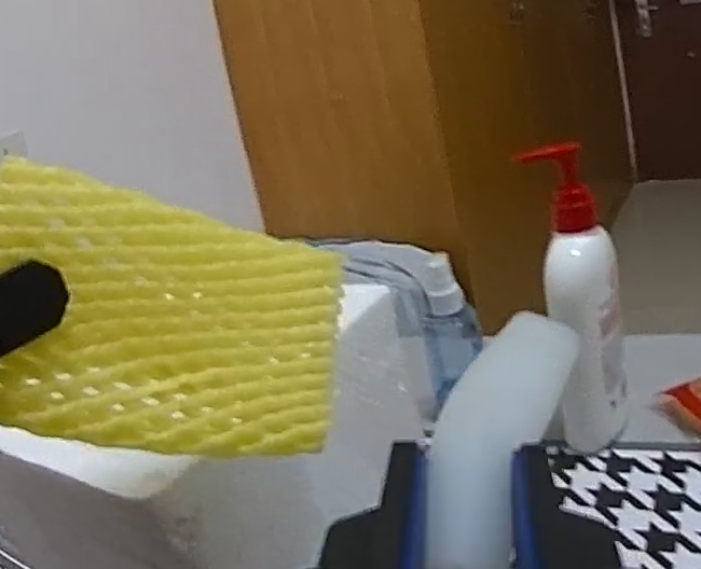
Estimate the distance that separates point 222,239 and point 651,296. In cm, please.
233 centimeters
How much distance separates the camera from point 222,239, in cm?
20 centimeters
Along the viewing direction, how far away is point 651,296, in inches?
88 inches
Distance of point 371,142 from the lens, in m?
1.58 meters
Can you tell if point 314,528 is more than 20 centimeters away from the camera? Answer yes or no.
yes
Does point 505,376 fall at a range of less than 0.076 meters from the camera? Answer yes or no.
no
